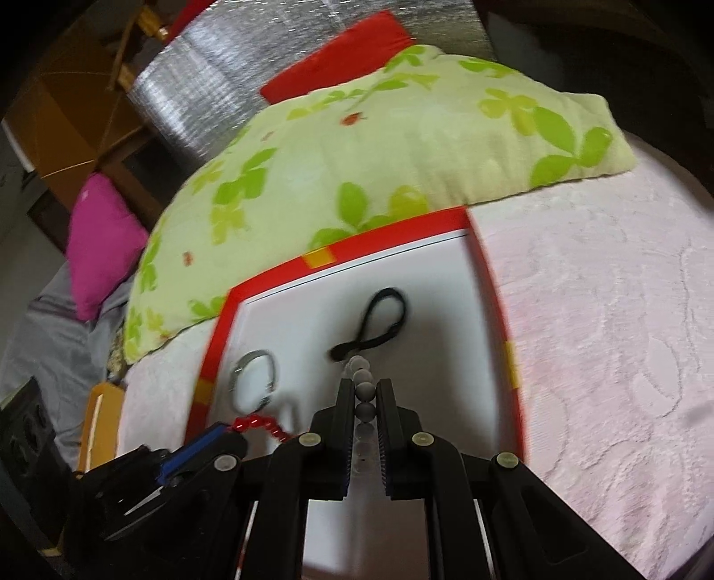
Q1. Along the viewing direction, how far away is the spot at pixel (360, 362)? Give it in centimetres. Reply in plain English.
A1. The range from the camera to the spot at pixel (360, 362) is 13.7 centimeters.

Q2. Is it the case that the spot at pixel (140, 291) is closer to the camera than the spot at pixel (293, 141)? Reply YES or NO.
A2. NO

Q3. Find the distance between the spot at pixel (360, 362) and the spot at pixel (221, 149). Give it in centimetres. Reply in plain English.
A3. distance from the spot at pixel (360, 362) to the spot at pixel (221, 149) is roughly 92.0 centimeters

Q4. Quick one: the spot at pixel (362, 221) or the spot at pixel (461, 381), which is farther out from the camera? Reply in plain English.
A4. Of the two, the spot at pixel (461, 381) and the spot at pixel (362, 221), the farther is the spot at pixel (362, 221).

